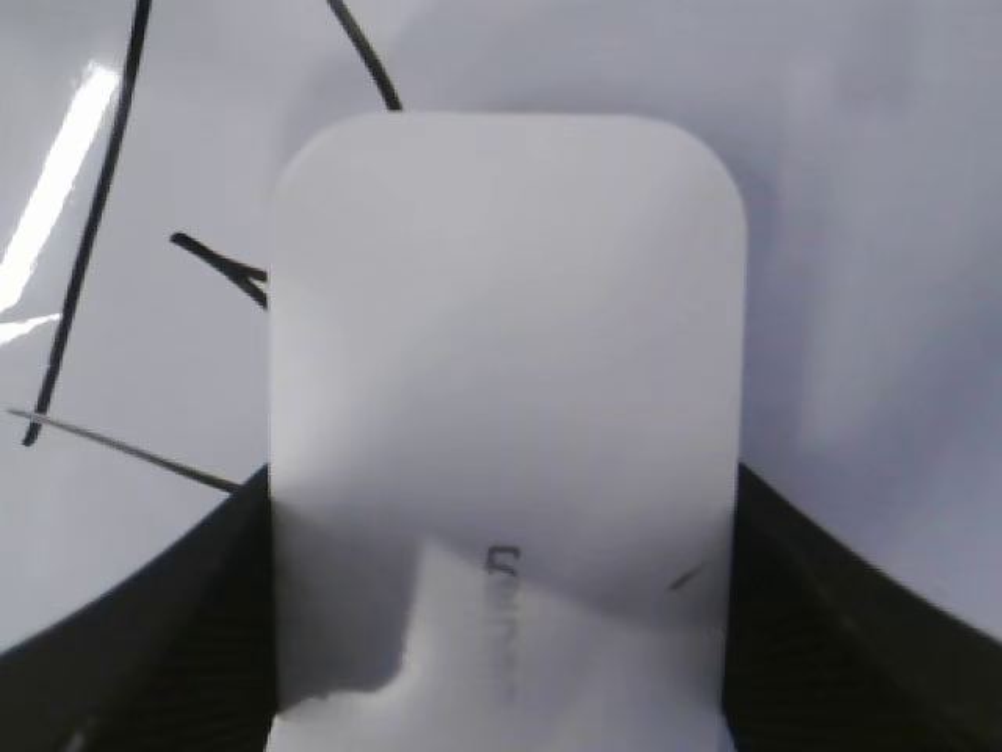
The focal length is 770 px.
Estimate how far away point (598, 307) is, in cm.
9.9
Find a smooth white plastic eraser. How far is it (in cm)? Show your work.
Position in the image: (506, 293)
Endpoints: (271, 433), (738, 433)
Size in pixels = 738 - 271 = 467 px
Real size ≈ 6.2 cm
Depth = focal length * real size / size in pixels = 770 * 6.2 / 467 = 10.2 cm
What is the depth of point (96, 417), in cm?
14.5
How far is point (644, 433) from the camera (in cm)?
10.0
